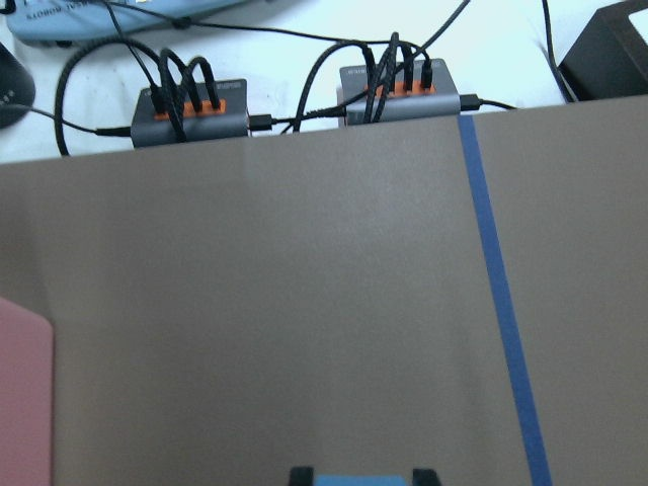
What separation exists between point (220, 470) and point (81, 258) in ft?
0.46

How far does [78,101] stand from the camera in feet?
1.40

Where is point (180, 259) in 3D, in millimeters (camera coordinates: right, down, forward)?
(-83, 10, 269)

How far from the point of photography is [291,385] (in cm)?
24.8

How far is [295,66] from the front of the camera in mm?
437

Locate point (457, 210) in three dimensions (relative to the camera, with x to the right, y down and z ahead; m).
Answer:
(0.078, -0.019, 0.278)

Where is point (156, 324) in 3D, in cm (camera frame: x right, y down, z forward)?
(-9.3, 4.6, 25.8)

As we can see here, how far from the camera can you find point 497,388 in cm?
24.7

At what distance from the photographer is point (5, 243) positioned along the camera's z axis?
273 millimetres

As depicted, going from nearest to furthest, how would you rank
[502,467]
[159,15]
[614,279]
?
[502,467] → [614,279] → [159,15]

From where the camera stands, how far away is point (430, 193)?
281 millimetres

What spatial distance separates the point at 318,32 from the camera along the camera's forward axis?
1.470ft

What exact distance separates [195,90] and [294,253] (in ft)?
0.60

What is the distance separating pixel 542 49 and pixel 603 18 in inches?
2.98

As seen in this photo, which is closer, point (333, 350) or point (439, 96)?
point (333, 350)

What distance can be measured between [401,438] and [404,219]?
0.12m

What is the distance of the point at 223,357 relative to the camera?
25.2 centimetres

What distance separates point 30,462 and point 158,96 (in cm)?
27.1

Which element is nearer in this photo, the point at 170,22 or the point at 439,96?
the point at 439,96

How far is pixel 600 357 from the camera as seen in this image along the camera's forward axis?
0.25 meters

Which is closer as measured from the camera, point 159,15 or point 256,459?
point 256,459

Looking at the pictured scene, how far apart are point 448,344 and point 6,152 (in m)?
0.40

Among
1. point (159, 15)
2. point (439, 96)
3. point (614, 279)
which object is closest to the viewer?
point (614, 279)
